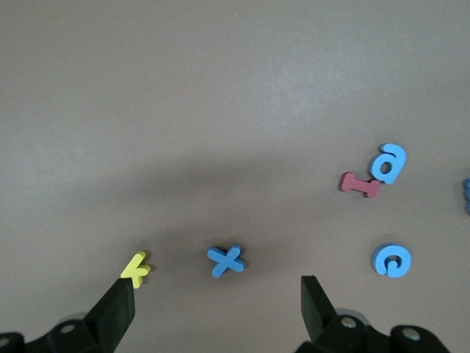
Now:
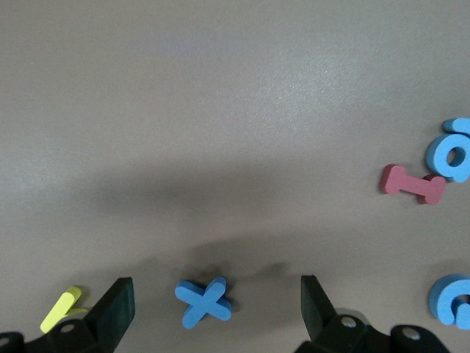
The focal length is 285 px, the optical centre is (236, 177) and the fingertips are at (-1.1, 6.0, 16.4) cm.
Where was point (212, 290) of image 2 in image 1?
[231, 252]
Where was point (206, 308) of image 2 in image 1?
[227, 264]
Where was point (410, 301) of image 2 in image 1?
[359, 260]
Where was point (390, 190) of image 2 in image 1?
[345, 189]
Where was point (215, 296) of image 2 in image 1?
[233, 256]
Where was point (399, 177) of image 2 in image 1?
[350, 181]
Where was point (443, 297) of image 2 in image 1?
[379, 257]
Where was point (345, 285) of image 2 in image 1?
[318, 251]
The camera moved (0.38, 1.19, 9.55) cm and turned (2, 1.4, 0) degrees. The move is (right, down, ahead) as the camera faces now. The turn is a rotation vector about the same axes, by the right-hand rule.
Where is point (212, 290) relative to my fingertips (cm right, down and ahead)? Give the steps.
Same point in image 1: (231, 252)
Lens distortion: small
Corrected for the turn = (231, 252) rotated by (-2, -1.4, 0) degrees = (224, 263)
Parallax in y = 263 - 290 = -27 px
Pixels from centre = 263 - 177 = 86 px
Depth = (focal length * move down - pixels from centre * move ahead) / parallax = (285 * 1.19 - 86 * 9.55) / (-27) = (339.15 - 821.3) / (-27) = -482.15 / (-27) = 17.9 cm
Right of the camera = (x - centre x) * depth / focal length = (212 - 236) * 17.9 / 285 = -1.5 cm
Down from the camera = (y - centre y) * depth / focal length = (290 - 177) * 17.9 / 285 = 7.1 cm
Offset = (right, down, depth) - fingertips = (-1.5, 7.1, 17.9) - (-1.1, 6.0, 16.4) = (-0.4, 1.1, 1.5) cm
Between the fingers? maybe
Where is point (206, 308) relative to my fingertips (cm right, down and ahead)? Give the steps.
Same point in image 1: (227, 264)
Lens distortion: small
Corrected for the turn = (227, 264) rotated by (-2, -1.4, 0) degrees = (220, 275)
Parallax in y = 275 - 308 = -33 px
Pixels from centre = 275 - 177 = 98 px
Depth = (focal length * move down - pixels from centre * move ahead) / parallax = (285 * 1.19 - 98 * 9.55) / (-33) = (339.15 - 935.9) / (-33) = -596.75 / (-33) = 18.1 cm
Right of the camera = (x - centre x) * depth / focal length = (206 - 236) * 18.1 / 285 = -1.9 cm
Down from the camera = (y - centre y) * depth / focal length = (308 - 177) * 18.1 / 285 = 8.3 cm
Offset = (right, down, depth) - fingertips = (-1.9, 8.3, 18.1) - (-1.1, 6.0, 16.4) = (-0.8, 2.3, 1.7) cm
Between the fingers? no
